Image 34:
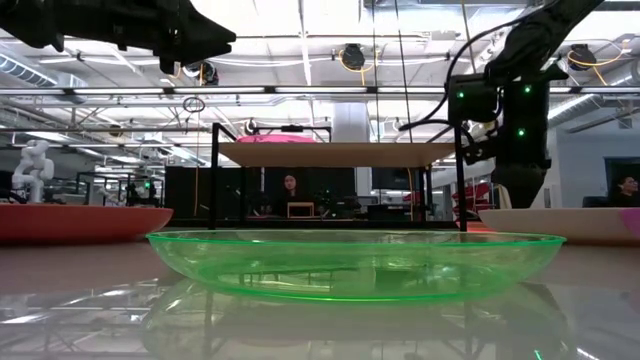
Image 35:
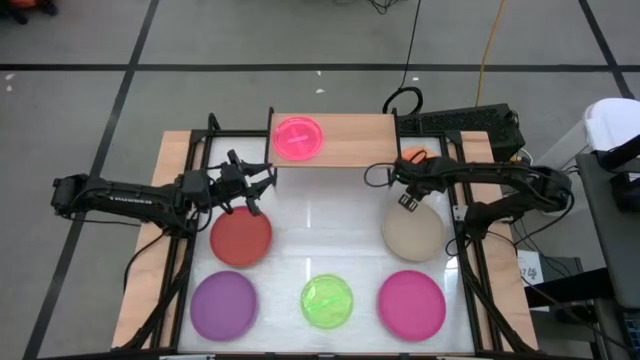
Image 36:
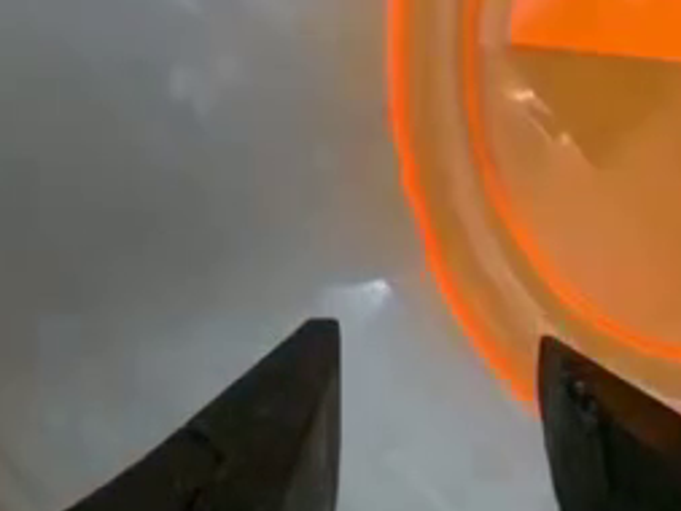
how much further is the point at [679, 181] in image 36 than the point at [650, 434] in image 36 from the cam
7.6 centimetres
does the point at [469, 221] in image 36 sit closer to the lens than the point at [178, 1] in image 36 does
No
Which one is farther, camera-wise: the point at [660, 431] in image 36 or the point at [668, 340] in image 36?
The point at [668, 340] in image 36
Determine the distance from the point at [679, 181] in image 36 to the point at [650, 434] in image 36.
8.7 centimetres
